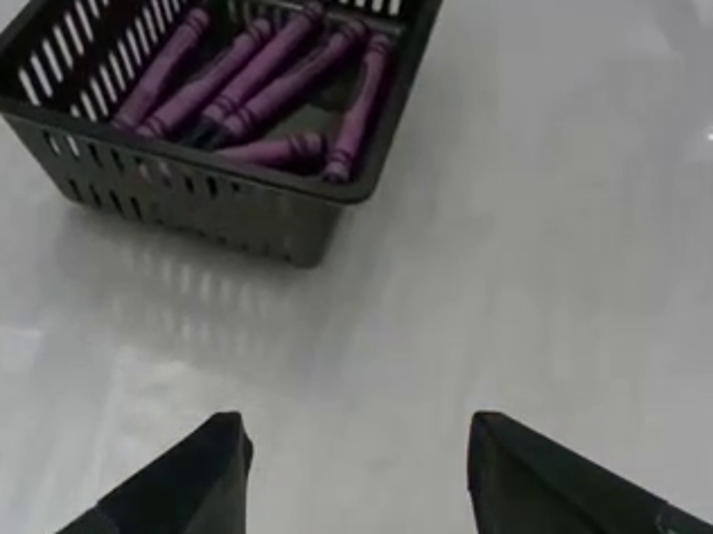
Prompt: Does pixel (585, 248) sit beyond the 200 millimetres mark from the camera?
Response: Yes.

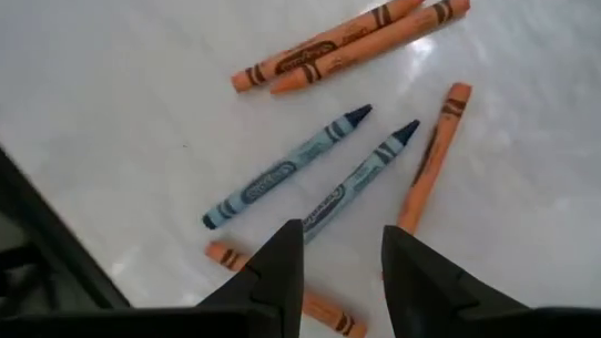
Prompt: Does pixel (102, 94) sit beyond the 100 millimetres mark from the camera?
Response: Yes.

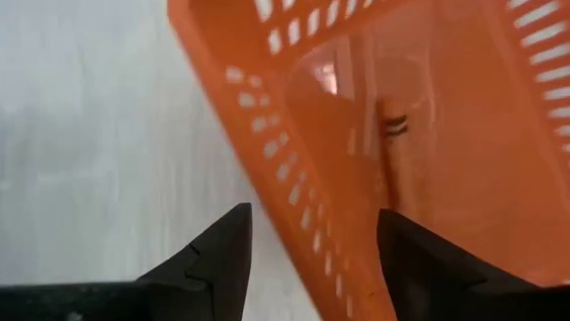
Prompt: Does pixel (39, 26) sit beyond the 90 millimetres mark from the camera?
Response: Yes.

